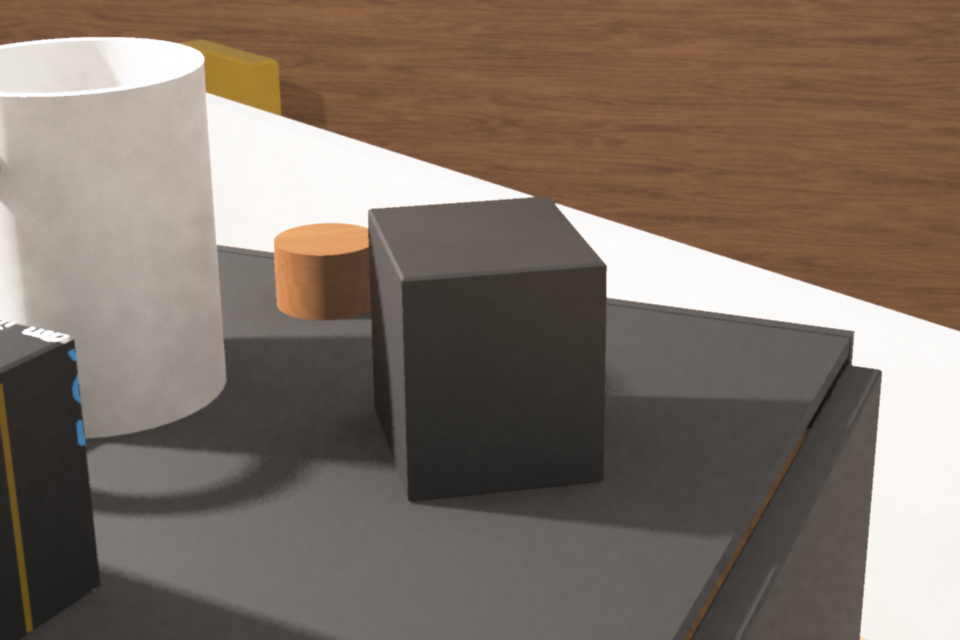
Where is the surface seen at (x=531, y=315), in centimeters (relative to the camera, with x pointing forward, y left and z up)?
(42.7, -1.3, 0.1)

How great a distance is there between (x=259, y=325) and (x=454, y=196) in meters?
0.526

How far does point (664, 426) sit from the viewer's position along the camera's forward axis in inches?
19.00

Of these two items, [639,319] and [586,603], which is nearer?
[586,603]

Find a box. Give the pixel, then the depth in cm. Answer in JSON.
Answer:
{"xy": [487, 346], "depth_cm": 42.8}

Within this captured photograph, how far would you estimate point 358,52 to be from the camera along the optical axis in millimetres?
2600

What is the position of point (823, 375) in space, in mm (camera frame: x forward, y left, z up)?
(516, -107, -17)

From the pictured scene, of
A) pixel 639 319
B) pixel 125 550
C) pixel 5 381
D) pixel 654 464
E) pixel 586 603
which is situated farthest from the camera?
pixel 639 319

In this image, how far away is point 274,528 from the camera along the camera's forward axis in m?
0.427

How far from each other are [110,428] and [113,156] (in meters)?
0.081

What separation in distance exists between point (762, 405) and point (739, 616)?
0.109m

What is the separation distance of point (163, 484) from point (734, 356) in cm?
18.9

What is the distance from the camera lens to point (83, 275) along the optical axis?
1.514ft

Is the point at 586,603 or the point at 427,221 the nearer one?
the point at 586,603

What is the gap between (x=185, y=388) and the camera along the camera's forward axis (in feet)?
1.607

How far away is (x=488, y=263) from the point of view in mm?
426

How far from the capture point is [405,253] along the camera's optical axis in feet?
1.425

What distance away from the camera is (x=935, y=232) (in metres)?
2.509
